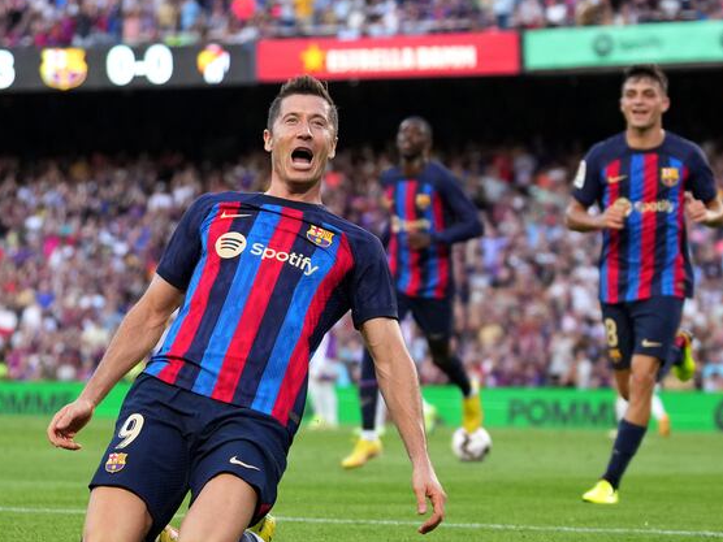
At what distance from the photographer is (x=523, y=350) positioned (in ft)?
84.0

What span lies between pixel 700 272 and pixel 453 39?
5457 millimetres

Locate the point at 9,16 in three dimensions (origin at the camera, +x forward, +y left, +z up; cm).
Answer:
(3144, 648, 470)

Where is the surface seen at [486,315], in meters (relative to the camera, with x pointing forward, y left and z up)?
(26.57, -1.94, -0.68)

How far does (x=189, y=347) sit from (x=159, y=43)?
23188mm

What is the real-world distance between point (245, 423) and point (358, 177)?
80.1 ft

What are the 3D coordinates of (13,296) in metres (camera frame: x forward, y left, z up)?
(30.02, 6.13, -0.46)

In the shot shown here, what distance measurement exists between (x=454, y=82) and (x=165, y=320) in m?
25.3

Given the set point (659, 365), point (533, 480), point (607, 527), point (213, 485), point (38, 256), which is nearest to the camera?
point (213, 485)

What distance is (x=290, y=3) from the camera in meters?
29.5

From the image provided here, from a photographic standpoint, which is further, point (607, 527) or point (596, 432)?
point (596, 432)

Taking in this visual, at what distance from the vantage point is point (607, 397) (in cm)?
2293

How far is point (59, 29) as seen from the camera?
101ft

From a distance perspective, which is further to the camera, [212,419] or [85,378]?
[85,378]

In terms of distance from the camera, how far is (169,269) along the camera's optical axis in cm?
646

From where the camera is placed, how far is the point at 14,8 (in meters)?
31.4

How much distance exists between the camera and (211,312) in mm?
6312

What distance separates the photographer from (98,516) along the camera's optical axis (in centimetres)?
594

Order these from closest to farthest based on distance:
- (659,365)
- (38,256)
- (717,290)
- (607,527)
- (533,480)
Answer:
1. (607,527)
2. (659,365)
3. (533,480)
4. (717,290)
5. (38,256)

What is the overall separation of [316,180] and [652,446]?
39.8 feet

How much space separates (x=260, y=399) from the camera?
6256mm

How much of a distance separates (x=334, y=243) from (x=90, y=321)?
23.0 meters

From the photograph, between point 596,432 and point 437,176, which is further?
point 596,432
